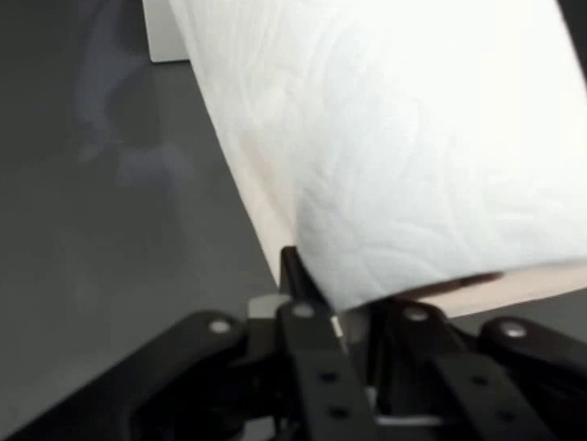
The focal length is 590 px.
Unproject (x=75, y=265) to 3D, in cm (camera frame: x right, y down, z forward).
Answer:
(-23.7, 4.9, 61.5)

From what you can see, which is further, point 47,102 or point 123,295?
point 47,102

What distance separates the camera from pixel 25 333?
1.863 ft

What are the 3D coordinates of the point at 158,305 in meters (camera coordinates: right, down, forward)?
(-0.140, 0.088, 0.594)

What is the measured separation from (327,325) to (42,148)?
67.4 cm

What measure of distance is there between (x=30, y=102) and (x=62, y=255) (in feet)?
0.84

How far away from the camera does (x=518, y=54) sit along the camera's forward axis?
0.428ft

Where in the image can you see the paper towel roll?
[421,115]

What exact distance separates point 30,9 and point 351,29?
89.1 cm

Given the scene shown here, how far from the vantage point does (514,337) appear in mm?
124

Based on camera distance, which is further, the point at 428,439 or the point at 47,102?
the point at 47,102

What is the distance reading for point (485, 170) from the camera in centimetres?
12.7

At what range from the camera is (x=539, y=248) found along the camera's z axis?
126 millimetres

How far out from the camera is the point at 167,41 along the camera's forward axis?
0.78 metres

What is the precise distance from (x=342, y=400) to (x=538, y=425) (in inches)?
1.11

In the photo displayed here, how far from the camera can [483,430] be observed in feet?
0.29

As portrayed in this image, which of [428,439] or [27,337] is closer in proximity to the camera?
[428,439]

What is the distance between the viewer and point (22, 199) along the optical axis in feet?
2.17

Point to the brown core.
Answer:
[456, 285]
